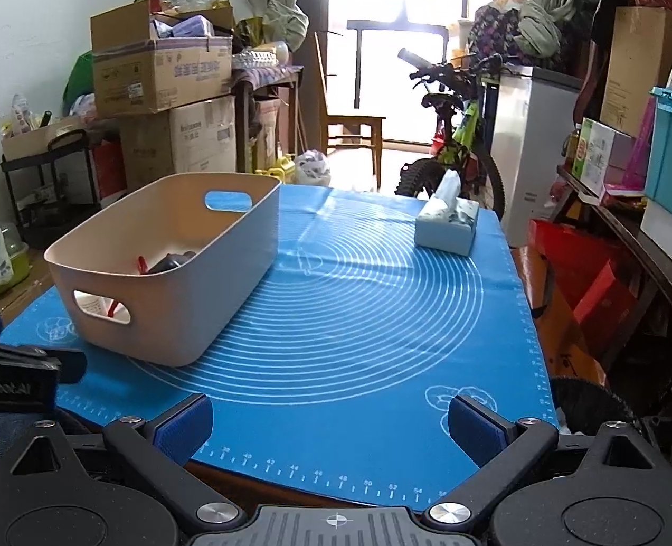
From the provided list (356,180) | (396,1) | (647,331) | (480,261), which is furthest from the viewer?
(396,1)

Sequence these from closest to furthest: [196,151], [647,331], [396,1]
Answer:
[647,331] → [196,151] → [396,1]

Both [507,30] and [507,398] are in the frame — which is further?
[507,30]

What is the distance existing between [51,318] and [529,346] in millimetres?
608

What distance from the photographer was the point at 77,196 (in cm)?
120.4

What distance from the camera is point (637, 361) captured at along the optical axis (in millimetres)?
681

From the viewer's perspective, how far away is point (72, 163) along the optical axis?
1.140m

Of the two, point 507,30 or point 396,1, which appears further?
point 396,1

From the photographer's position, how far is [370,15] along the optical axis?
278.1 cm

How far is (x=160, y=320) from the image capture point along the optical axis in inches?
12.84

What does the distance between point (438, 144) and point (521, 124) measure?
0.852 metres

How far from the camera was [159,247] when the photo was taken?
1.844 ft

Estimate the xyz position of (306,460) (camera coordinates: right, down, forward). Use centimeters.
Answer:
(-2.4, 14.7, 28.5)

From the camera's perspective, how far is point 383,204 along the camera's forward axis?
77.9 centimetres

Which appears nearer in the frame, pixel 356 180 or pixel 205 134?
pixel 205 134

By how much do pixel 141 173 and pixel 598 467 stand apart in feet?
4.685

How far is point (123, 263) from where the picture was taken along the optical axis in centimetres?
48.5

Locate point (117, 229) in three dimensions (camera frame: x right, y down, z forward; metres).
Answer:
(-0.291, -0.063, 0.470)

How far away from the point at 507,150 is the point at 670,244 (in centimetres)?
120.7

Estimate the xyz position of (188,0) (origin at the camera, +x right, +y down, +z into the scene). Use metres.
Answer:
(-0.735, -1.396, 1.547)

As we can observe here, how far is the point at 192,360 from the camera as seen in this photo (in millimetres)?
365

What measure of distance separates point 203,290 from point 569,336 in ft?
2.617

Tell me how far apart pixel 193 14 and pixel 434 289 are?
4.717ft
